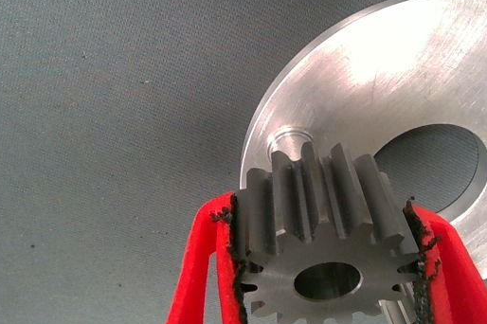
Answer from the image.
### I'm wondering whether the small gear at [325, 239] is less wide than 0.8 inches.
no

